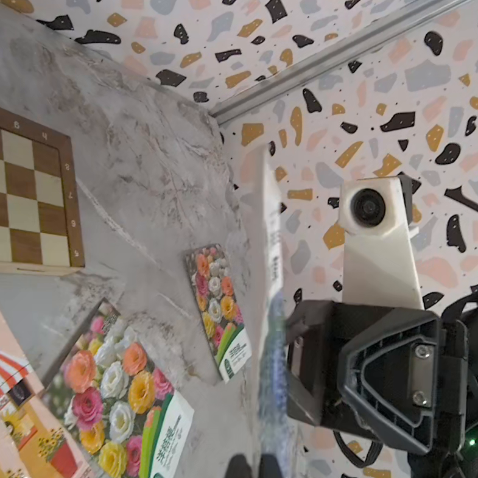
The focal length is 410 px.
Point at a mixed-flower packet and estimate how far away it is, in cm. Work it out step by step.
Pixel: (126, 414)
Edges: (84, 449), (168, 379)
Span in pixels = √((168 - 84)² + (449 - 379)²) = 109 px
Real span ≈ 11.2 cm
Distance = focal length × real span / span in pixels = 410 × 11.2 / 109 = 42.1 cm
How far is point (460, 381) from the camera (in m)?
0.21
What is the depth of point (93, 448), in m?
0.35
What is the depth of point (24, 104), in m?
0.39
